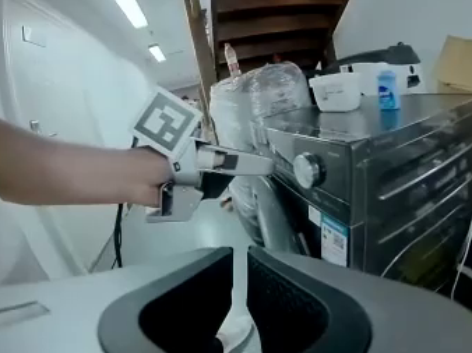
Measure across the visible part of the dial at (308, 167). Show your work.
True size ~ 6.2 cm
Opposite edges: (303, 152), (314, 185)
Size in the image = sqrt((314 - 303)**2 + (185 - 152)**2) = 35 px
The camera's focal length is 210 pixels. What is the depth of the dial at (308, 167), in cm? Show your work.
Distance from the camera = focal length * true size / size in the image = 210 * 6.2 / 35 = 37.2 cm
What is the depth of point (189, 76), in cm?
404.9
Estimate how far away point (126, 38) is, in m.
3.290
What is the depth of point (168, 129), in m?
0.230
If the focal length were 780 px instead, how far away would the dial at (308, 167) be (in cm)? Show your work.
Distance from the camera = focal length * true size / size in the image = 780 * 6.2 / 35 = 138.2 cm
